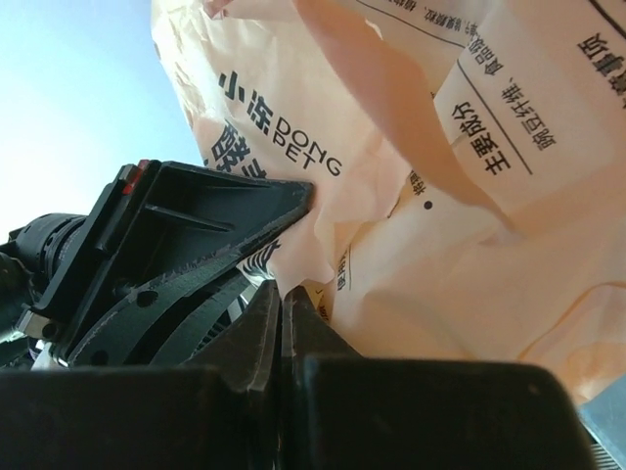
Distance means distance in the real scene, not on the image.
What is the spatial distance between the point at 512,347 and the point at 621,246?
0.04 m

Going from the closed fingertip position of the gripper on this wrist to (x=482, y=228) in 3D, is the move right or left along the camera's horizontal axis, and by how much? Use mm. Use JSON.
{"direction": "right", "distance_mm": 65}

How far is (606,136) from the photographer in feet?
0.36

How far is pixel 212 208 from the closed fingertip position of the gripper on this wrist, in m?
0.05

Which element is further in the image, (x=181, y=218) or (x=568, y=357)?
(x=181, y=218)

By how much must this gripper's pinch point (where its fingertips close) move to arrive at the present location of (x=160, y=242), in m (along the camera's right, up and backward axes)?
(-0.053, 0.014, -0.040)

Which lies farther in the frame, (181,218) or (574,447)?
(181,218)

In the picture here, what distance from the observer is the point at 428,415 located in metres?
0.03

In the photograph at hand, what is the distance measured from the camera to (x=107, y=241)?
17.9cm

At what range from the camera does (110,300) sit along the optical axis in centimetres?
17.5

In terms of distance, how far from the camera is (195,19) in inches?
6.74

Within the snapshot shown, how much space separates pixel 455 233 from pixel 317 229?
0.159 feet

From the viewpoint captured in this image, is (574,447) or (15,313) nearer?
(574,447)

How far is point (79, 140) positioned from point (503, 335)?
2.546ft

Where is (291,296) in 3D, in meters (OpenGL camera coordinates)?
(-0.006, -0.018, -0.121)

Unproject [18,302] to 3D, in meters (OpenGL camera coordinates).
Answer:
(-0.162, -0.037, -0.217)

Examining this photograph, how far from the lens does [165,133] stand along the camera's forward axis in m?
0.77

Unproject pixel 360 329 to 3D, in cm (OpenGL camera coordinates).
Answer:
(1.4, -2.9, -12.9)

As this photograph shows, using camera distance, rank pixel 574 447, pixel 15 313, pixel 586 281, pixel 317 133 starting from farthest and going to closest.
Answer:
pixel 15 313 > pixel 317 133 > pixel 586 281 > pixel 574 447

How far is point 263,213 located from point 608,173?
10.9cm

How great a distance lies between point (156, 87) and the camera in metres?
0.71

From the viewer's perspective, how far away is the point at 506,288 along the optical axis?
0.400 feet

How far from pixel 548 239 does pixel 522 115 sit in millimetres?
35

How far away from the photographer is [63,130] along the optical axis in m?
0.69

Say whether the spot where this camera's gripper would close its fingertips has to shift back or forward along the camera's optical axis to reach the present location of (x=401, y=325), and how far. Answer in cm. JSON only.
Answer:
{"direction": "back", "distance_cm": 2.0}

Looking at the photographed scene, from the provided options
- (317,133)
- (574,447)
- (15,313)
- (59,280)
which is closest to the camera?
(574,447)

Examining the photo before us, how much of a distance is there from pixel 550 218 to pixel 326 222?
0.07 m
